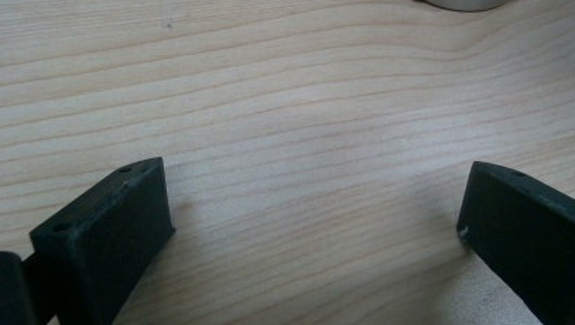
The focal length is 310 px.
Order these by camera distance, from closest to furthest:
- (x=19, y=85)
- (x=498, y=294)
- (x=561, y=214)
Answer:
1. (x=561, y=214)
2. (x=498, y=294)
3. (x=19, y=85)

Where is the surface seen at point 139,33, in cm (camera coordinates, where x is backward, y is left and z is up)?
(-13.2, 6.5, 5.6)

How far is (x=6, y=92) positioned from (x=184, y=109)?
7.1cm

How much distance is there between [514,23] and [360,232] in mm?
124

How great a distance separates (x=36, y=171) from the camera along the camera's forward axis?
0.105 meters

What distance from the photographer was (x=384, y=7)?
0.141m

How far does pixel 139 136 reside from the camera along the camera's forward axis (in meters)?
0.111

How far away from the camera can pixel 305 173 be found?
4.19 inches

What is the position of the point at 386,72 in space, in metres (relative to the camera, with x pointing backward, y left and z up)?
(-0.125, -0.040, 0.037)

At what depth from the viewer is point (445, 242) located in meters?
0.097

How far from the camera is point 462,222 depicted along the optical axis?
93 mm

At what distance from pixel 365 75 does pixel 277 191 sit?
6.1 cm

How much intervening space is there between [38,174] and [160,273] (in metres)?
0.057

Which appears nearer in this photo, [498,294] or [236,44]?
[498,294]

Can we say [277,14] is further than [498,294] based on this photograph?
Yes

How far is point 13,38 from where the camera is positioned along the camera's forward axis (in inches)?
5.11

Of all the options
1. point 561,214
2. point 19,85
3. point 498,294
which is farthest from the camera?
point 19,85

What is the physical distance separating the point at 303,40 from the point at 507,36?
0.298 feet

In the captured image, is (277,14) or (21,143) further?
(277,14)

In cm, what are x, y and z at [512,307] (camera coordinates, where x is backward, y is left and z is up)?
(-8.9, -6.6, -4.2)

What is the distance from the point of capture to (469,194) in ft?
0.278

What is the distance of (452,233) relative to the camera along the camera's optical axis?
9.8 cm

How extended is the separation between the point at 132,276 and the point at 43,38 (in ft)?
0.398
